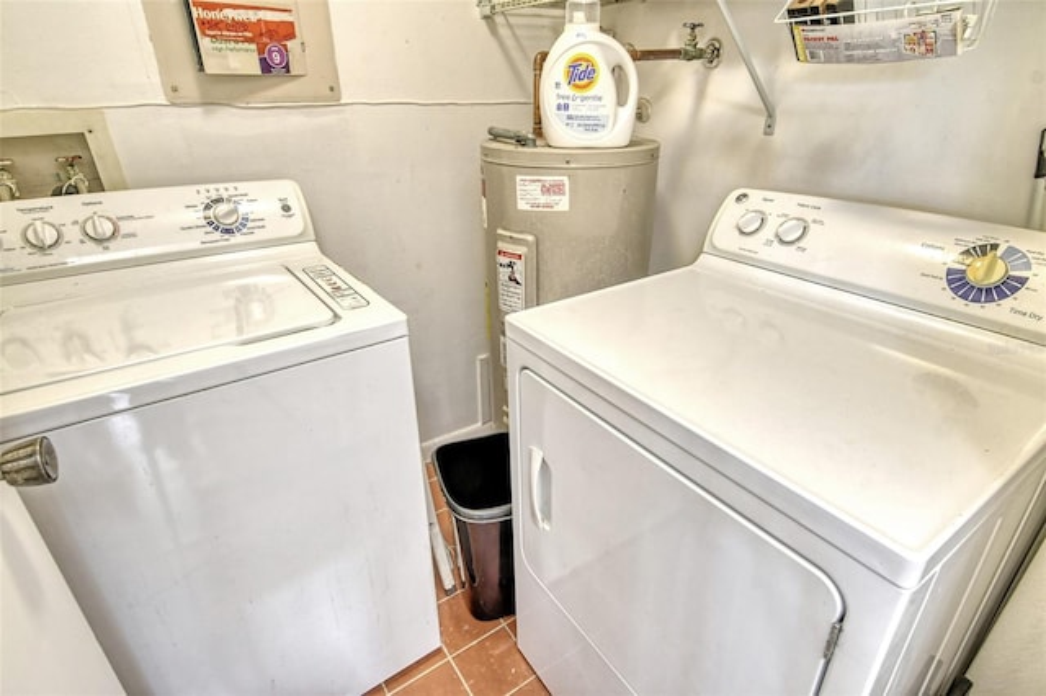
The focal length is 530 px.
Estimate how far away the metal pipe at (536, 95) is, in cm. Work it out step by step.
Opposite edges: (541, 51), (535, 138)
Actual size ~ 27.2 cm
Size in the image = sqrt((541 - 535)**2 + (138 - 51)**2) = 87 px
Distance from the camera = focal length * actual size / size in the image = 530 * 27.2 / 87 = 165.7 cm
